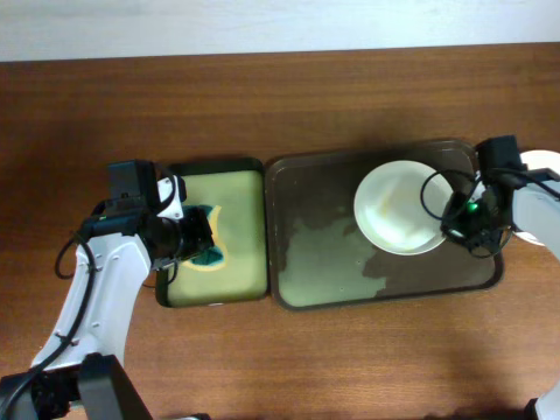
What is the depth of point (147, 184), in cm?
68.5
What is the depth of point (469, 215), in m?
0.82
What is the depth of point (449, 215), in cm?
83.6
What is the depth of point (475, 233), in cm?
82.7
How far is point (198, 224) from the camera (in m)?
0.77
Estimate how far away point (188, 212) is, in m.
0.78
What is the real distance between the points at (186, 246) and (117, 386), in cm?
34.8
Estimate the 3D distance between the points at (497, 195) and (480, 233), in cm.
14.4
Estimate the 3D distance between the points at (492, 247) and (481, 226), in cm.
6.3
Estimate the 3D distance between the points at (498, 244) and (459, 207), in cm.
8.9
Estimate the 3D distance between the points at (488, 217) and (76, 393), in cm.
56.4
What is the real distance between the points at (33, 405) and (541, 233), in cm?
52.8
